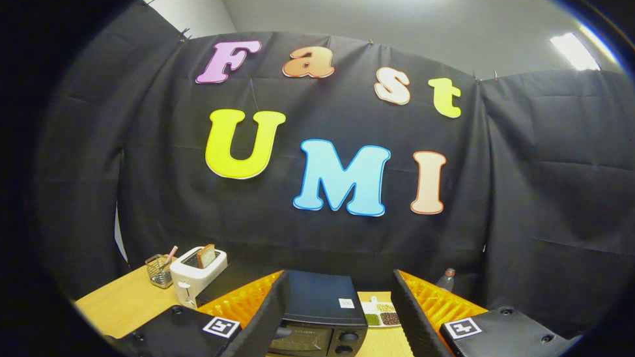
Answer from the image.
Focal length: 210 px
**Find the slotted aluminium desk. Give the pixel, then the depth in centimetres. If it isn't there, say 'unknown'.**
unknown

**Give the pixel coordinates of a bottle. If it isn't there, say 'unknown'.**
445,279

